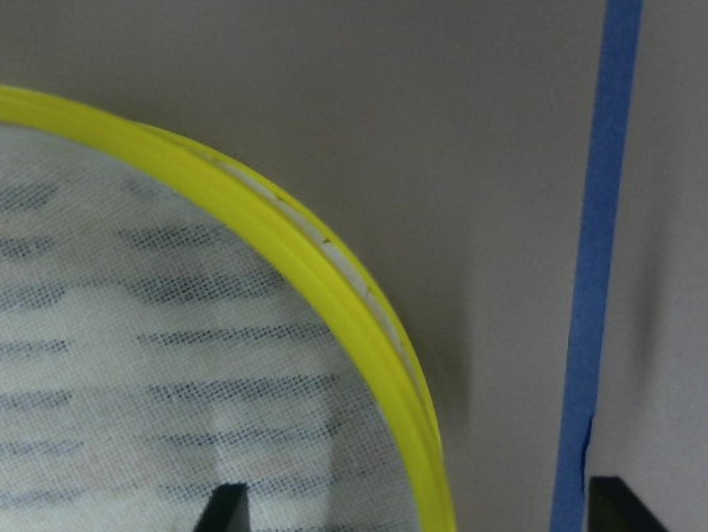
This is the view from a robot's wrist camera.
- What's the z-distance of the spot at pixel (596,299) from the camera, in meters?
- Roughly 0.176 metres
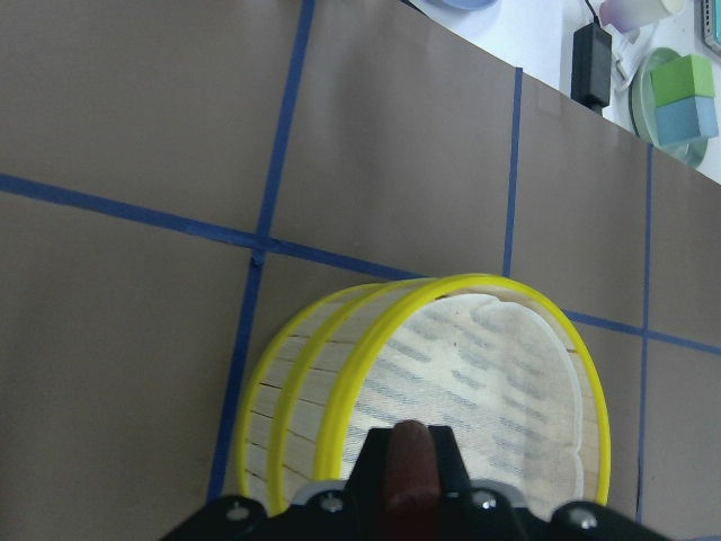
- What's the z-distance of the spot at pixel (620,470) from the camera, in meters?
- Roughly 0.563 metres
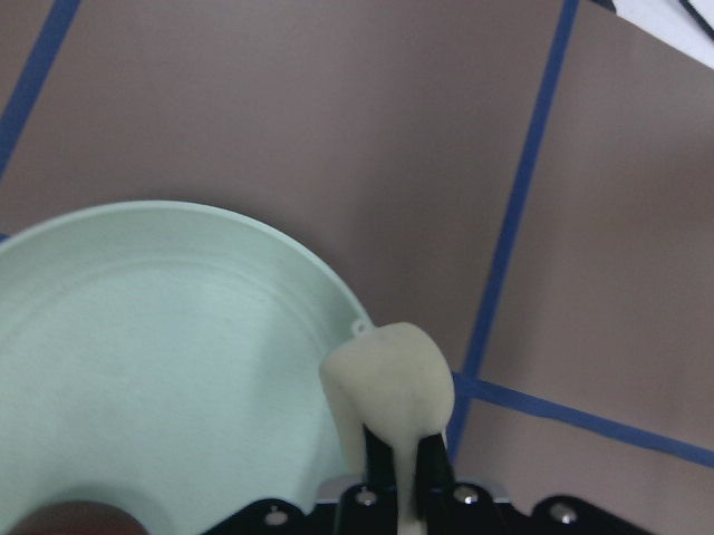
- What's the z-distance of the spot at pixel (355,436) from the camera, in meters?
- Roughly 0.160 metres
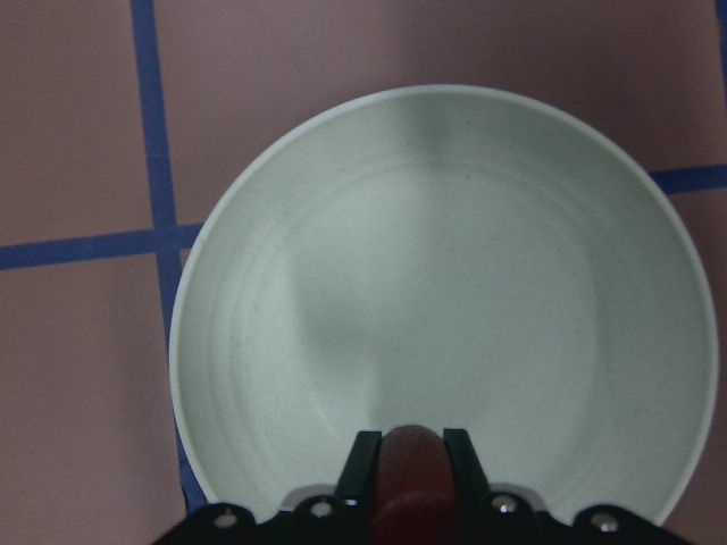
- What's the z-distance of the spot at pixel (132,417) from the camera, in meters?
- Roughly 0.218 metres
